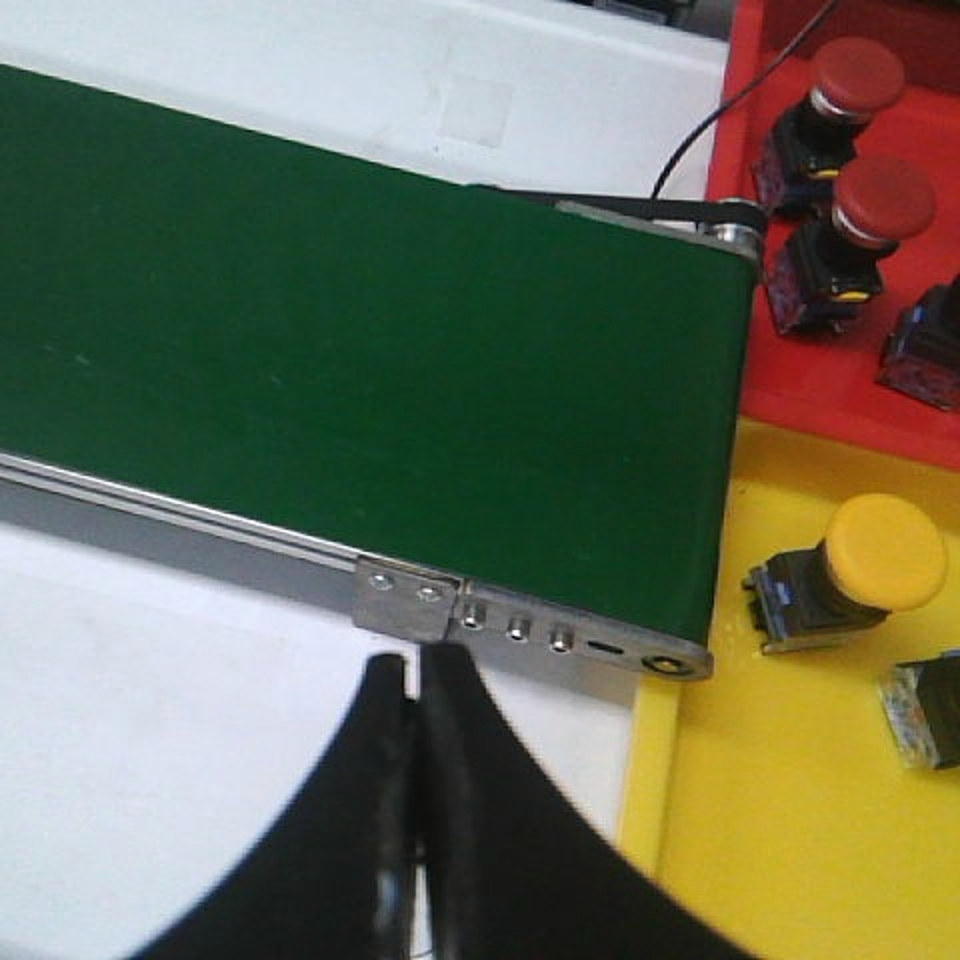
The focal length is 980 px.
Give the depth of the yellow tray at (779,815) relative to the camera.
34.5 cm.
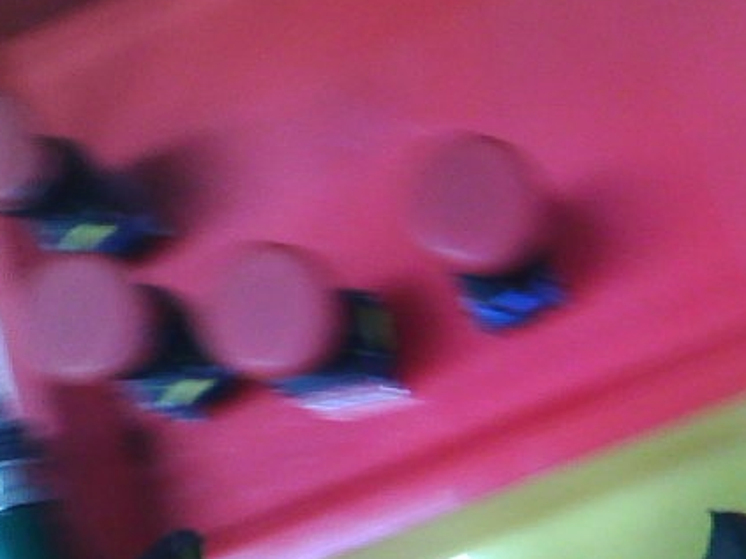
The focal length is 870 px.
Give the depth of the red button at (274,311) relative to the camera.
23.2 cm.
